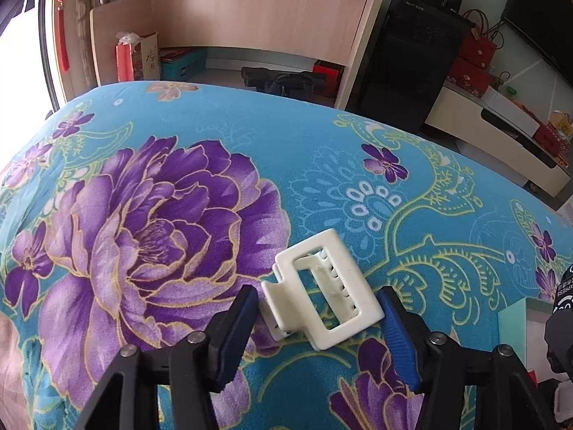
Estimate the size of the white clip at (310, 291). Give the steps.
Physical span ≈ 5.2 cm
Opposite edges: (287, 248), (338, 343)
Apparent span = √((338 - 287)² + (343 - 248)²) = 108 px
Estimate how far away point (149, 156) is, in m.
0.163
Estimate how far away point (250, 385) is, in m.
0.096
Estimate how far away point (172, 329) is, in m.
0.103
